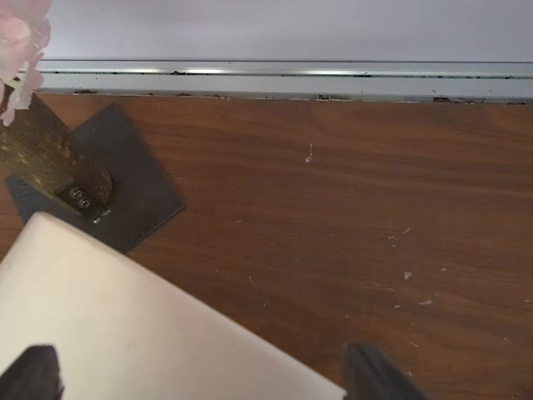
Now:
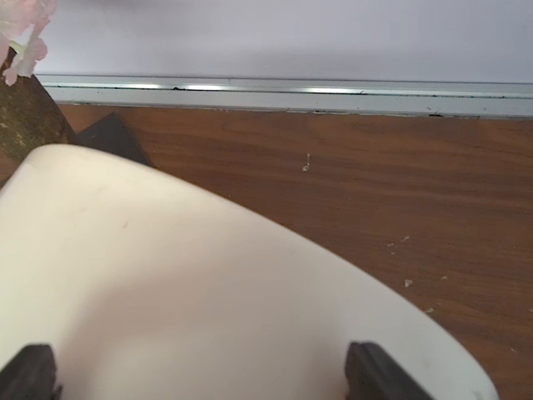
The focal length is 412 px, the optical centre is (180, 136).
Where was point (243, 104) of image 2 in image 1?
[245, 91]
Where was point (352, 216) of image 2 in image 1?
[355, 209]
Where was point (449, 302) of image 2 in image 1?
[447, 294]
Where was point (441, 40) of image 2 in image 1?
[450, 23]
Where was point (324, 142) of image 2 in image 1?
[327, 131]
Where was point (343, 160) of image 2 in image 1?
[346, 150]
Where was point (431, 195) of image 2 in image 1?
[433, 185]
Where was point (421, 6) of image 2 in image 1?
out of view
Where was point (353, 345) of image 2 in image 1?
on the gripper
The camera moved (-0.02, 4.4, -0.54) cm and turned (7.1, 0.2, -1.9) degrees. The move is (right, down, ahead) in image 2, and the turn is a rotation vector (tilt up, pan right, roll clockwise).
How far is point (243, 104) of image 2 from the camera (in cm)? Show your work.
In image 1: (245, 91)
Lens distortion: small
Corrected for the turn = (245, 91) rotated by (-7.1, -0.2, 1.9) degrees = (244, 144)
Parallax in y = 144 - 104 = 40 px
Pixels from centre = 144 - 136 = 8 px
Depth = (focal length * move down - pixels from centre * move ahead) / parallax = (412 * 4.4 - 8 * (-0.54)) / 40 = (1812.8 - (-4.32)) / 40 = 1817.12 / 40 = 45.4 cm
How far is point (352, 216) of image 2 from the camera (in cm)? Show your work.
In image 1: (355, 209)
Lens distortion: small, but non-square pixels can throw off triangulation
Depth by eye ≈ 36.0 cm
